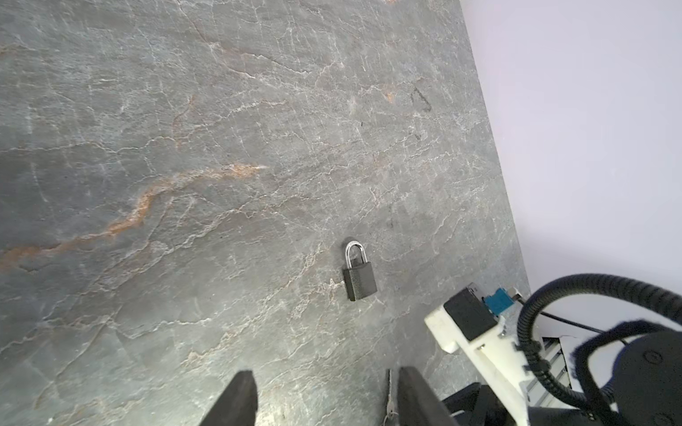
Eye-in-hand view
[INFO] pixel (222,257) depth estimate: 0.215 metres
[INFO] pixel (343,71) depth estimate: 0.350 metres
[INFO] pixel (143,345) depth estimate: 0.173 metres
